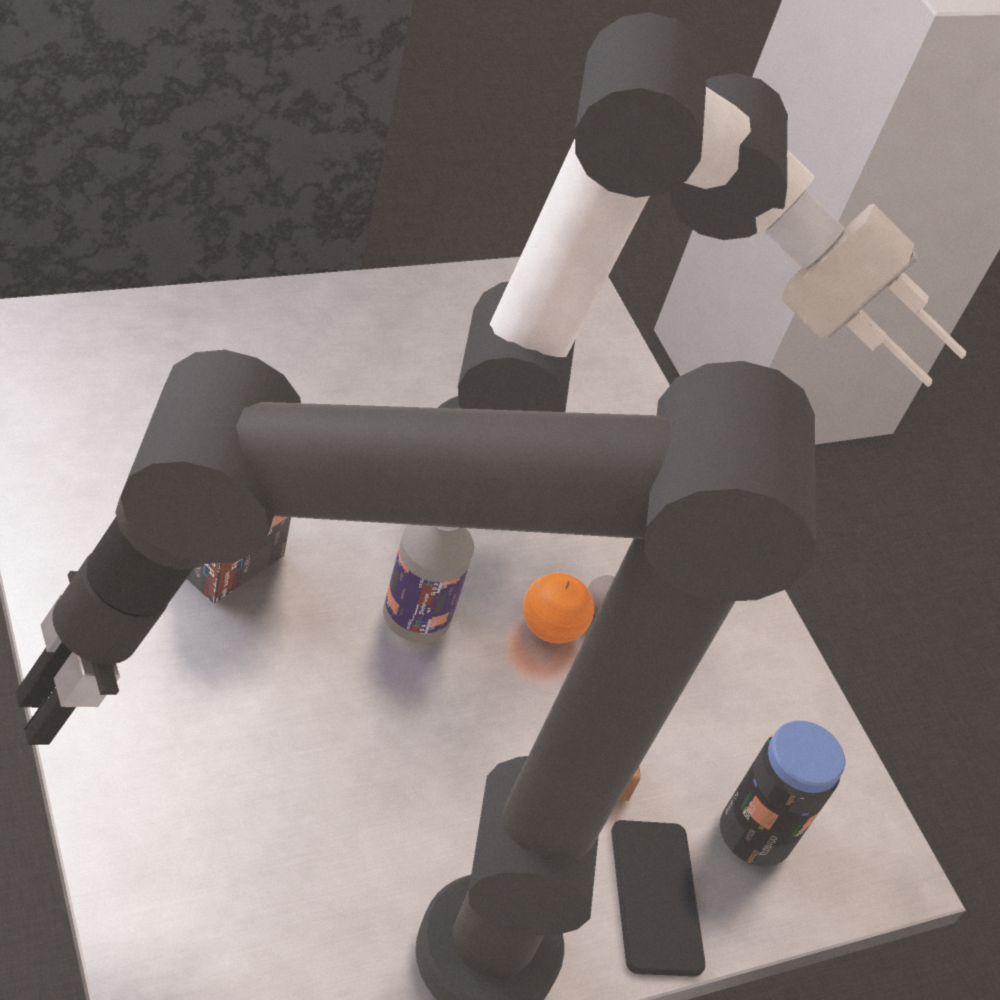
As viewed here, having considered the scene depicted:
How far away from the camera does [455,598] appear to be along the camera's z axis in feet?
4.937

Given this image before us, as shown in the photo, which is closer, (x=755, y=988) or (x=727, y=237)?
(x=727, y=237)

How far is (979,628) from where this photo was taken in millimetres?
2894

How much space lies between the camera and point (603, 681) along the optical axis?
0.999 m

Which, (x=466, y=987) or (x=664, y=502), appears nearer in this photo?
(x=664, y=502)

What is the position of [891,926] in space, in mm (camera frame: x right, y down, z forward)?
(351, 382, 1442)

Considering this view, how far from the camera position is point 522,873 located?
113.7 centimetres

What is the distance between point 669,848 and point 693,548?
2.095 feet

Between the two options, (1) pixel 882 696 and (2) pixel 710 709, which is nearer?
(2) pixel 710 709

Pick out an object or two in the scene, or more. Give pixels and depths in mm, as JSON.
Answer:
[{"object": "phone", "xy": [657, 899], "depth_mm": 1400}]

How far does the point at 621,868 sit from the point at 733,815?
0.112 m

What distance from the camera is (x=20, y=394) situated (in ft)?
5.352

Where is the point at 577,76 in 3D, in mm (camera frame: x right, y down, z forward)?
(182, -993, 3777)

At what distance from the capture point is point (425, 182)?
3393 mm

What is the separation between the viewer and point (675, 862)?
56.21 inches

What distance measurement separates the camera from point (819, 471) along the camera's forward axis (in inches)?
120.96

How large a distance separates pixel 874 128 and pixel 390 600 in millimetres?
1370

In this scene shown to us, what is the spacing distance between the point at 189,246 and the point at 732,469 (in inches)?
85.01
